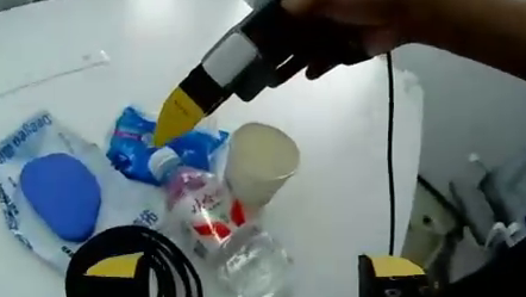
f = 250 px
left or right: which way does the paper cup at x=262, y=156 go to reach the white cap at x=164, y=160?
left
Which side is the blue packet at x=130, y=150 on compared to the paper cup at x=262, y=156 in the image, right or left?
left
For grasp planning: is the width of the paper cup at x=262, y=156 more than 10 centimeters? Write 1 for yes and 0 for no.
0
